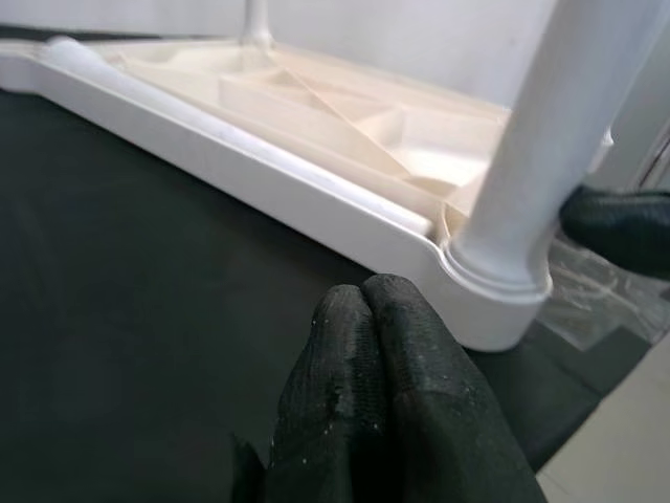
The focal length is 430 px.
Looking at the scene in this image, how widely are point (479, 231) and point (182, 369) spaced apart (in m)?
0.149

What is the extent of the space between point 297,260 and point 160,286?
3.22 inches

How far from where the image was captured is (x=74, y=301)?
0.658 feet

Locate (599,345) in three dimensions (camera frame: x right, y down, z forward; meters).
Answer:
(0.153, 0.056, 0.251)

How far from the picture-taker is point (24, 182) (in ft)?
0.916

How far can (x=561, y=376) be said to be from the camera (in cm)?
22.3

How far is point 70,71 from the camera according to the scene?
379mm

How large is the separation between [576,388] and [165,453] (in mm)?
195

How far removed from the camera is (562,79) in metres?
0.166

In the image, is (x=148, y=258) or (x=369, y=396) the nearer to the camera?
(x=369, y=396)

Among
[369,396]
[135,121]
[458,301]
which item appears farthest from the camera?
[135,121]

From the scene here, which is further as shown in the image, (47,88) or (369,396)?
(47,88)

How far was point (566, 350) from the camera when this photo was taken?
242 mm

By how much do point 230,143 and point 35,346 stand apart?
0.580ft

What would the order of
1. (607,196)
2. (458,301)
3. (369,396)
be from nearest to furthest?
1. (369,396)
2. (607,196)
3. (458,301)

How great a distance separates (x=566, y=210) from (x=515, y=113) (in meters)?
0.047

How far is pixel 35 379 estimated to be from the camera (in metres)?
0.163

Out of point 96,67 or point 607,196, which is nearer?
point 607,196

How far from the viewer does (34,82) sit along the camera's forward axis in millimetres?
405

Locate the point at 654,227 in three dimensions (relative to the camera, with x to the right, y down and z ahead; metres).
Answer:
(0.109, -0.008, 0.147)

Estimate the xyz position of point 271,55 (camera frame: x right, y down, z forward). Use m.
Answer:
(-0.094, -0.271, 0.592)

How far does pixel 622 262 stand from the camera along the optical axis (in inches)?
6.08

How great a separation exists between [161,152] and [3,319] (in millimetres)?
190
